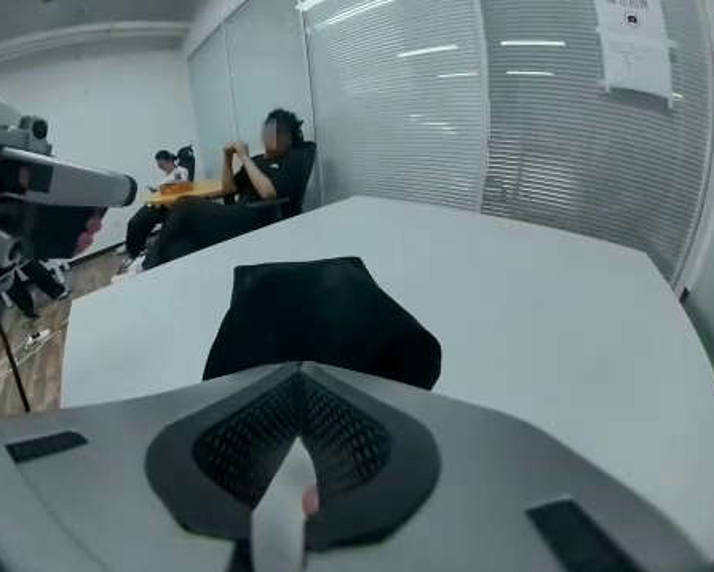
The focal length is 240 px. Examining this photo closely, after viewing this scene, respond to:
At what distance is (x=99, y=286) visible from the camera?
54.97 inches

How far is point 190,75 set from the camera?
5.832 feet

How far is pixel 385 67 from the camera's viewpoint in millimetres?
942

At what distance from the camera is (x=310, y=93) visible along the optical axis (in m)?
1.223

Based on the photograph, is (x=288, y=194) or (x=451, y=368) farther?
(x=288, y=194)

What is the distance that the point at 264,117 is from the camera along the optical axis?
4.996 ft

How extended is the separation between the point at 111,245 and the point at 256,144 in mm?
2175

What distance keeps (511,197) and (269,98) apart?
173.2 centimetres

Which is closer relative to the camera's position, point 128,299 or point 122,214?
point 128,299

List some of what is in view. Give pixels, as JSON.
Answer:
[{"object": "bag", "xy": [326, 318]}]

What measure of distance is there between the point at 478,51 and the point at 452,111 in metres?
0.286

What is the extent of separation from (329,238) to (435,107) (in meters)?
0.919

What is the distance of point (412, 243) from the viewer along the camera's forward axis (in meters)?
0.528

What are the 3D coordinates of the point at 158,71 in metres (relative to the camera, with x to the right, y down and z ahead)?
(-2.223, -2.504, 1.539)

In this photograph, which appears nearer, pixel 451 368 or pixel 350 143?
pixel 451 368

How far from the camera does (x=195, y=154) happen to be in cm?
233.9

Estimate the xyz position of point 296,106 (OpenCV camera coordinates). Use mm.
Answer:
(-368, -1209, 1322)

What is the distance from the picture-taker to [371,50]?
0.915 m
